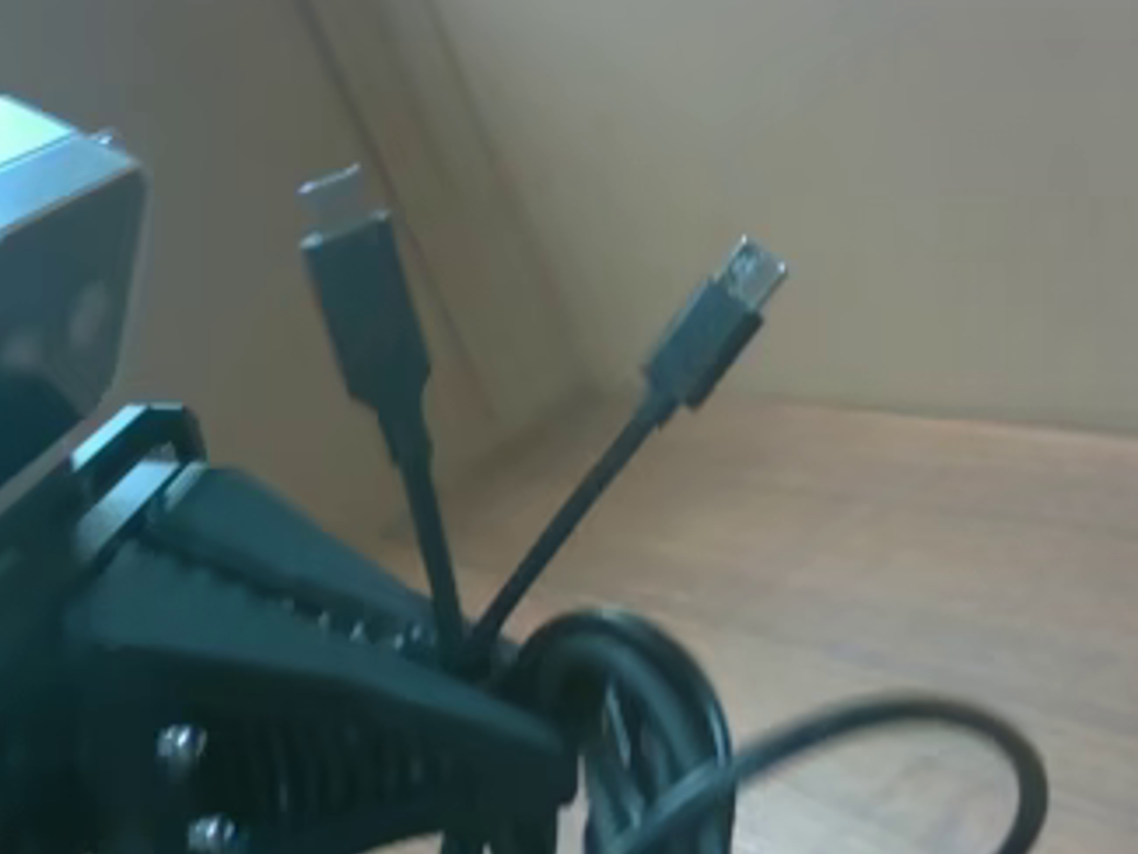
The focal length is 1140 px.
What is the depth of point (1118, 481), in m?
0.669
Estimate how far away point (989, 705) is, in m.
0.566
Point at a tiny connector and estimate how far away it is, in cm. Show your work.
Position in the image: (719, 320)
Opposite edges: (656, 404), (770, 253)
Size in pixels = sqrt((770 - 656)**2 + (404 - 253)**2) = 189 px
True size ~ 2.5 cm
Depth = focal length * true size / size in pixels = 1140 * 2.5 / 189 = 15.1 cm
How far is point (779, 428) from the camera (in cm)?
90.9
